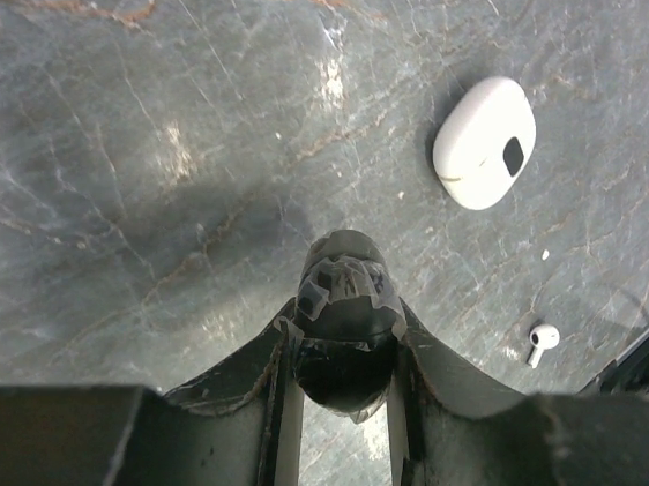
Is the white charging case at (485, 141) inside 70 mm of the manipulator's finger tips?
No
